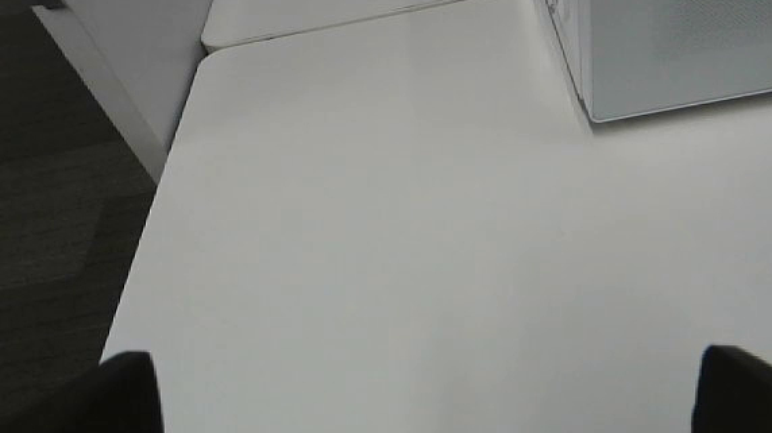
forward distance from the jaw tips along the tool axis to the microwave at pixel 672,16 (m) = 0.371
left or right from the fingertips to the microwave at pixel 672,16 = right
